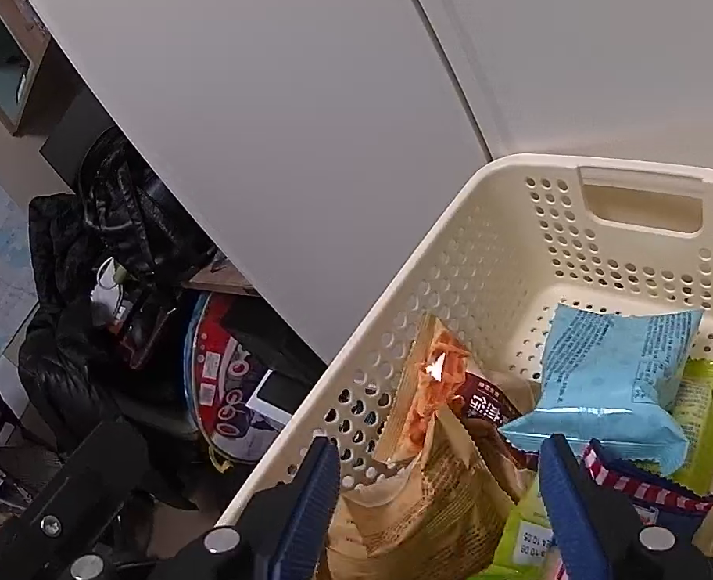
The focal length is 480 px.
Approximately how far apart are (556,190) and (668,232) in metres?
0.068

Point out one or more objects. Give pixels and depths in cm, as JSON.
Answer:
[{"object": "light blue packet", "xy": [606, 379], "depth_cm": 16.0}, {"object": "lime green packet", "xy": [704, 426], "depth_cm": 16.3}, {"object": "cream perforated plastic basket", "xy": [606, 246], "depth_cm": 25.2}, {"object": "tan crinkled packet", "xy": [434, 512], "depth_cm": 18.1}, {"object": "orange-printed packet", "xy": [434, 387], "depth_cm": 23.3}]

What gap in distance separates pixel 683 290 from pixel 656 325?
66 millimetres

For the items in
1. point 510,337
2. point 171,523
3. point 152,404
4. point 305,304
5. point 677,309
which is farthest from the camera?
point 171,523

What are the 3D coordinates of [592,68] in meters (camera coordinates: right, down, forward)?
(0.108, -0.109, 0.194)

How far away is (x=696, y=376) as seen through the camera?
19.6 cm

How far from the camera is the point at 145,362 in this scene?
1025 mm

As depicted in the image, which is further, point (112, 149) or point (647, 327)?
point (112, 149)

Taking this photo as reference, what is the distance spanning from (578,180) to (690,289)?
9.3 centimetres

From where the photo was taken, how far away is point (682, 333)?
0.178 meters

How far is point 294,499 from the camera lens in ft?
0.290

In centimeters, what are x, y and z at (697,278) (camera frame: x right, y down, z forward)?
(18.3, -0.9, 21.5)

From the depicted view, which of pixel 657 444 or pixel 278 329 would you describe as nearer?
pixel 657 444

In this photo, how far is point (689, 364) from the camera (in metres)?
0.211

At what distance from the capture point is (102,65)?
1.382 feet

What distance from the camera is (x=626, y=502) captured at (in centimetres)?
7.8

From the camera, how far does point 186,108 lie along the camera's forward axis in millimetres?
408

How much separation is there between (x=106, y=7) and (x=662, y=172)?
0.453m
